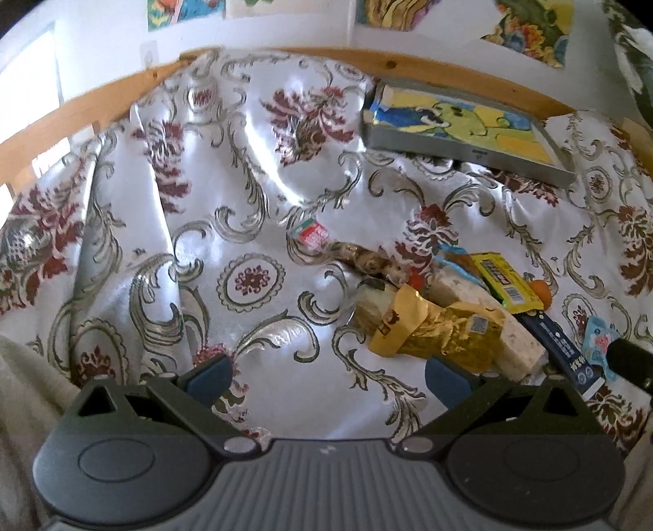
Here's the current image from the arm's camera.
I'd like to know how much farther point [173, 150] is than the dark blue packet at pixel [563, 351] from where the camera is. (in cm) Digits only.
10.0
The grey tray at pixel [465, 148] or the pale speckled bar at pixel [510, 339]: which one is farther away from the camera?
grey tray
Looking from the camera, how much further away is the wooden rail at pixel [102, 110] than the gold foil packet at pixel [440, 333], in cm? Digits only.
8.7
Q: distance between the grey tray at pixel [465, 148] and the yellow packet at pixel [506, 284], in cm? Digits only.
21.9
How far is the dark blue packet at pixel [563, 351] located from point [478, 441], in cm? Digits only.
26.1
